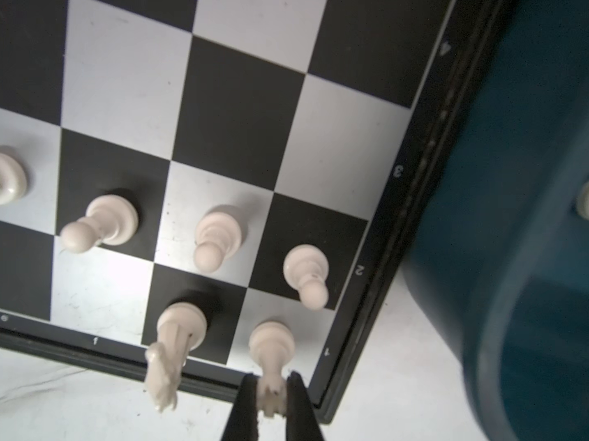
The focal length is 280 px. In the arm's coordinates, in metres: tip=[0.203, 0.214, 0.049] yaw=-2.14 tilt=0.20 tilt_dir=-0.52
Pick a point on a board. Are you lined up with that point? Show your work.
Board: pixel (190, 106)
Where the gripper would land: (265, 388)
Gap right in the picture ≈ -0.024 m
Gap up in the picture ≈ 0.086 m
Picture right, in the arm's axes = (cos(yaw), sin(yaw)) = (cos(-2.14), sin(-2.14)) = (-0.539, -0.842)
Picture up, in the arm's axes = (-sin(yaw), cos(yaw)) = (0.842, -0.539)
Move = gap right * picture right + gap up * picture up = -0.024 * (-0.539, -0.842) + 0.086 * (0.842, -0.539) = (0.085, -0.026) m
Goal = tip + move = (0.203, 0.214) + (0.085, -0.026) = (0.288, 0.188) m
Length of the move = sqrt(0.085^2 + (-0.026)^2) = 0.089 m
Lined up (within 0.02 m)? 0.089 >= 0.02, so no
